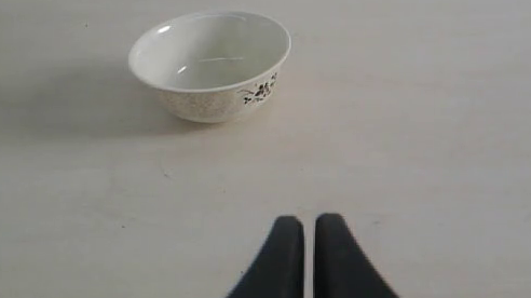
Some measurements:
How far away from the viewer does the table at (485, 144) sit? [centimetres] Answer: 40.1
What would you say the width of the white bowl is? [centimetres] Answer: 11.1
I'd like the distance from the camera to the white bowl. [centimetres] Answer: 47.4
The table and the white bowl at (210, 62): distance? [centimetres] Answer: 24.1
